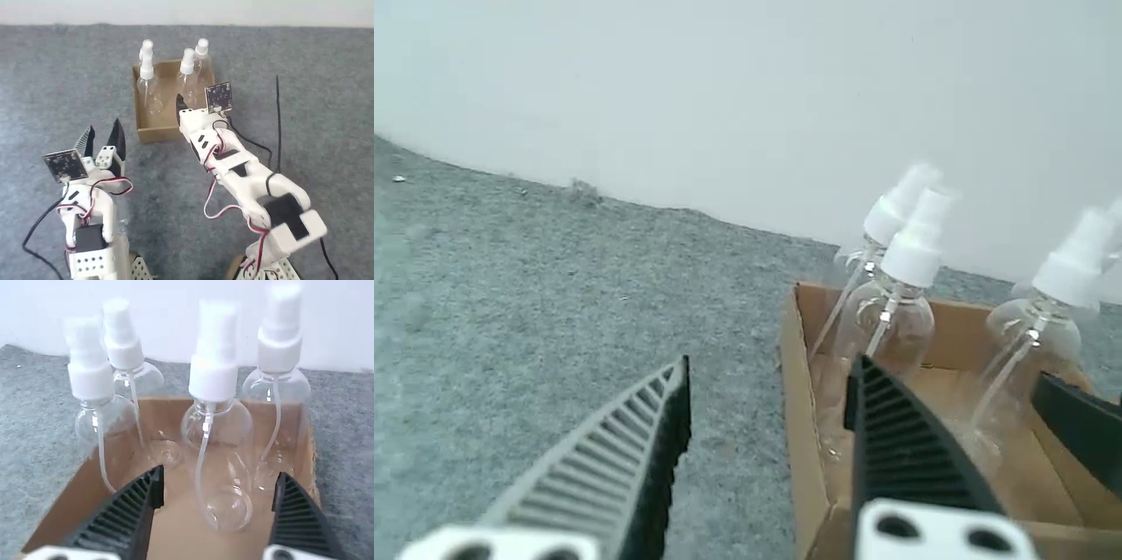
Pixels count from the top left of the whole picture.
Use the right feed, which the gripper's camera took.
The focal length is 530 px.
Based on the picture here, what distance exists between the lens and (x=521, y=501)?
0.081 meters

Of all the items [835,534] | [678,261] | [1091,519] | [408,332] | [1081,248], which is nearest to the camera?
[835,534]

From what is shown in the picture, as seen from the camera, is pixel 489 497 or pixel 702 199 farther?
pixel 702 199

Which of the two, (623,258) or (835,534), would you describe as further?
(623,258)

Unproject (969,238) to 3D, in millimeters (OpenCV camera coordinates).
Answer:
(196, -37, 466)

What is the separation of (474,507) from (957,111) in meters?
0.407

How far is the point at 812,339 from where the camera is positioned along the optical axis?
0.321 m

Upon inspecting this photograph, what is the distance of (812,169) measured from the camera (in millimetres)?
451

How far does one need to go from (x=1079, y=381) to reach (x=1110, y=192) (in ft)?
0.728

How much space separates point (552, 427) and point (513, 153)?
0.305 meters

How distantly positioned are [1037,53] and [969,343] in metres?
0.221

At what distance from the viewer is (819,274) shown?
1.424 feet

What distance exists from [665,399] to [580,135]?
0.404 metres

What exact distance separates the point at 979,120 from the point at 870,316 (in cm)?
25.8

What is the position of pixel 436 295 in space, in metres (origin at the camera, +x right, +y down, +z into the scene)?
(-0.196, 0.009, 0.335)

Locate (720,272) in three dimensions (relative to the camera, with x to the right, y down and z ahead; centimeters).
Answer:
(-2.0, -0.7, 41.0)

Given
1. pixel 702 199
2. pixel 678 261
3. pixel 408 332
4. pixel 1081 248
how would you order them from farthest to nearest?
1. pixel 702 199
2. pixel 678 261
3. pixel 408 332
4. pixel 1081 248

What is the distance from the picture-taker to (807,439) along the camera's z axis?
23.8 centimetres

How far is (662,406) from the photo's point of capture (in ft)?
0.350

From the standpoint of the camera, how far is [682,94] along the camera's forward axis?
432 mm

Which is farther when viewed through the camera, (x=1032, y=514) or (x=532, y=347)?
(x=532, y=347)

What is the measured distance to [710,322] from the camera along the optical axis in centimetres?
35.6

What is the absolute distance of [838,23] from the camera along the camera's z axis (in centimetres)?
39.0
